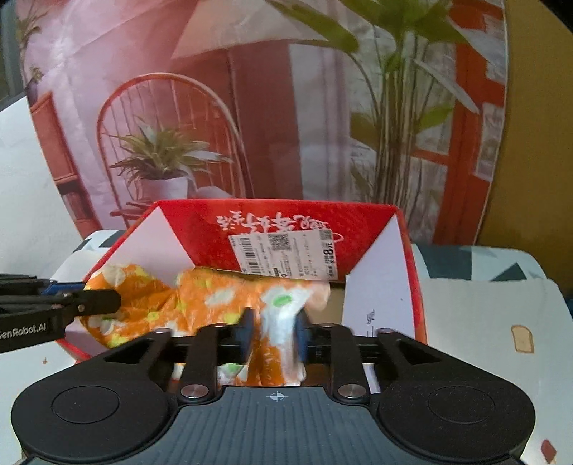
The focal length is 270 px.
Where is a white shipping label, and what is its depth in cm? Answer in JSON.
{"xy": [287, 255], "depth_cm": 34.4}
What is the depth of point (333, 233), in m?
0.307
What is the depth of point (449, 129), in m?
0.374
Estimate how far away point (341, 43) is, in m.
0.337
